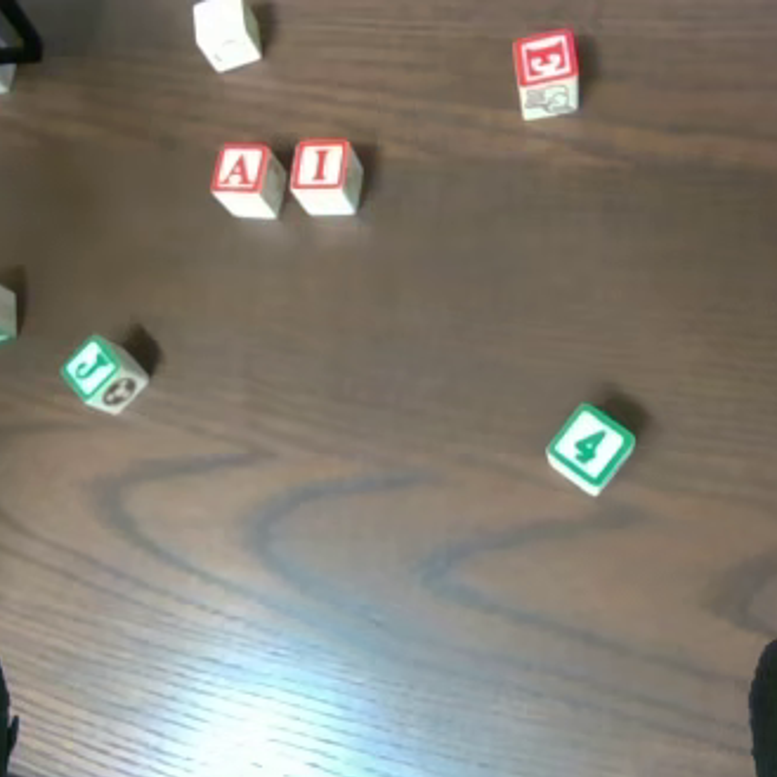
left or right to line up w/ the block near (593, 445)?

The block near (593, 445)? right.

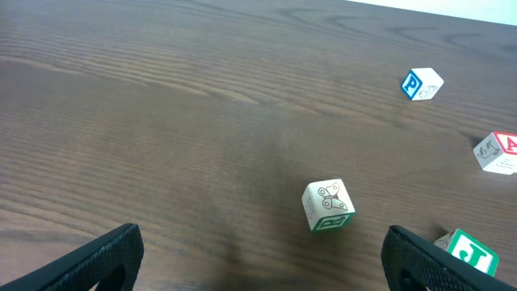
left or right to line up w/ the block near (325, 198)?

The block near (325, 198)? right.

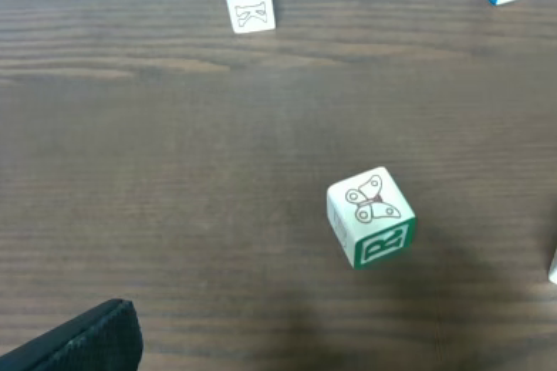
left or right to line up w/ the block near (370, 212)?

The block near (370, 212)? right.

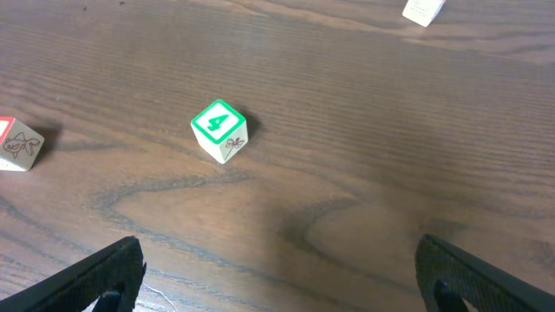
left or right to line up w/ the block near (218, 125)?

The block near (218, 125)? left.

